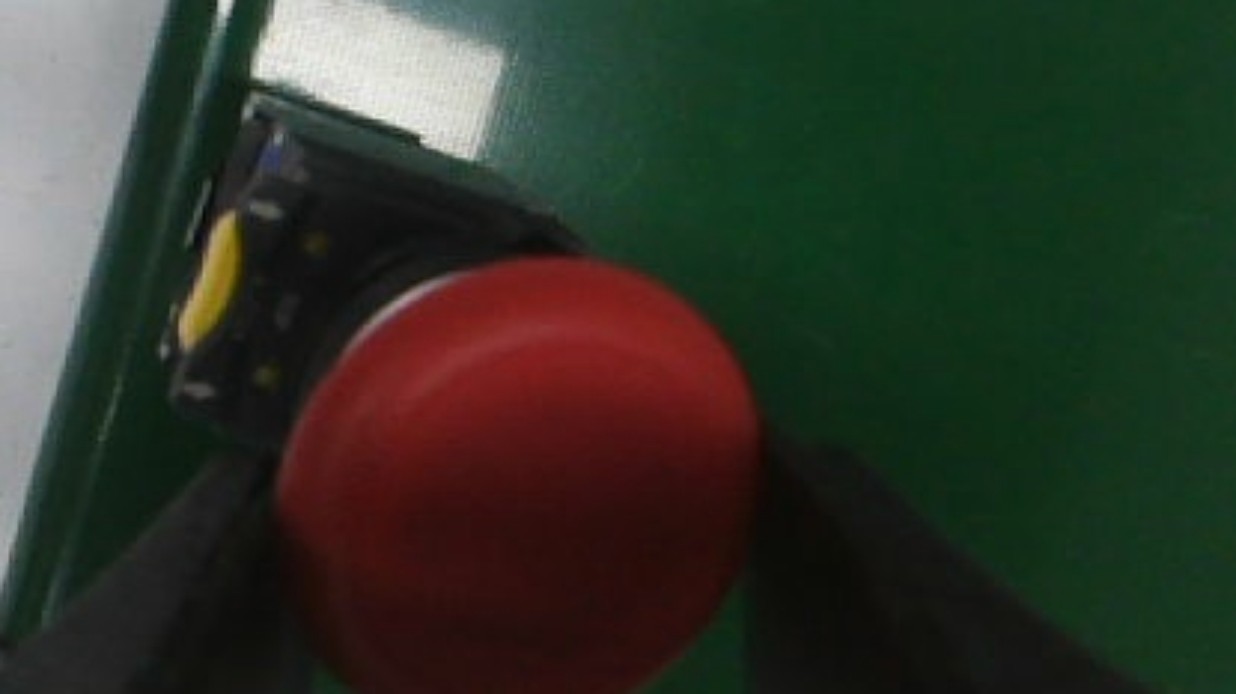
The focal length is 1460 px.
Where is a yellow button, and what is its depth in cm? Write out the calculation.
Position in the image: (215, 278)
Edges: (190, 349), (238, 220)
Apparent size = √((238 − 190)² + (349 − 220)²) = 138 px
Physical size ≈ 1.4 cm
Distance = focal length × physical size ÷ apparent size = 1460 × 1.4 ÷ 138 = 14.8 cm
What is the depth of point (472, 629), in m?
0.12
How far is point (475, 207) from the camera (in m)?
0.15
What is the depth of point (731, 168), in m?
0.21
